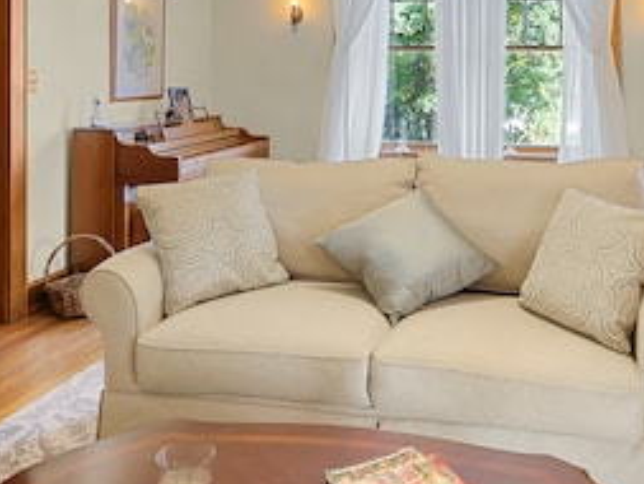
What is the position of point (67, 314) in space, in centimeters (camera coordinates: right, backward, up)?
(-127, -442, -34)

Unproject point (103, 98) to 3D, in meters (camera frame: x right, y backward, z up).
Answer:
(-1.27, -4.92, 0.85)

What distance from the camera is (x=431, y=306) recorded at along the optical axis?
2741 mm

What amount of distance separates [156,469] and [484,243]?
1491mm

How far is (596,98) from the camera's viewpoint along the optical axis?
5.36 m

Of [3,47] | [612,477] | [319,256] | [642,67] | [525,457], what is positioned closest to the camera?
[525,457]

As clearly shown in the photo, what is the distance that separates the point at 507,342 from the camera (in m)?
2.38

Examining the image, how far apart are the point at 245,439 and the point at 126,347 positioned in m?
0.89

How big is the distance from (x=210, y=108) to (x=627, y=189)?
405cm

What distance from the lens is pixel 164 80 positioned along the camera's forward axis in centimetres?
559

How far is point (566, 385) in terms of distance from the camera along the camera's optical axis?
7.29ft

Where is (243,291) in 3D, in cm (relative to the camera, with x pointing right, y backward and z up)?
(-26, -289, -16)

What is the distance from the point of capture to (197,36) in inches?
237

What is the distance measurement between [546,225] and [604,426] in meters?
0.80

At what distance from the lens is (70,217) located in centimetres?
473

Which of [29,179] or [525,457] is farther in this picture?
[29,179]

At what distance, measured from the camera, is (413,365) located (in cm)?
237

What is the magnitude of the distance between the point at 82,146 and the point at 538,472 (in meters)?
3.59

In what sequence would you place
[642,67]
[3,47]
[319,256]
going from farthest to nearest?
[642,67]
[3,47]
[319,256]

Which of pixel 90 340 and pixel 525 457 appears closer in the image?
pixel 525 457

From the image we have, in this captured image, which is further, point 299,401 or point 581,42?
point 581,42

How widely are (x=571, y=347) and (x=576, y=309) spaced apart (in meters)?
0.13

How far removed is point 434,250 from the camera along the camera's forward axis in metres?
2.74
